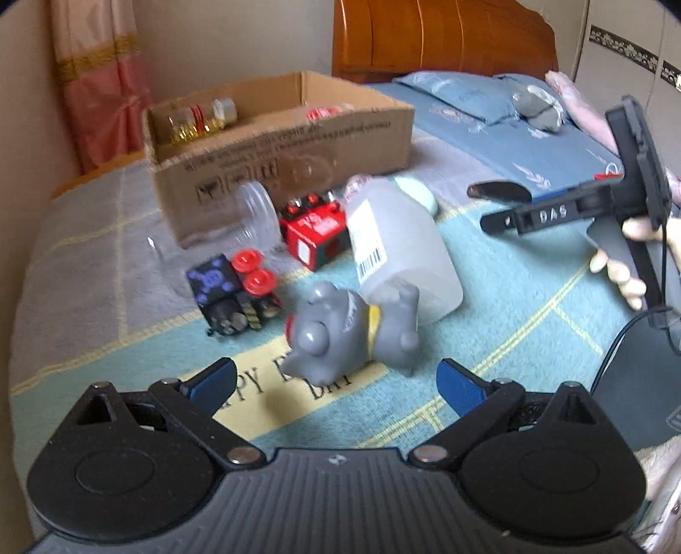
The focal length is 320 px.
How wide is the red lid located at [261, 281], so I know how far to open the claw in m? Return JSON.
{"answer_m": 0.020}
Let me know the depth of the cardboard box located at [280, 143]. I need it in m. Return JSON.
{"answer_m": 0.225}
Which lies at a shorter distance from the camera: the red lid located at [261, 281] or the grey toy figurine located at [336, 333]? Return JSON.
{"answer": "grey toy figurine"}
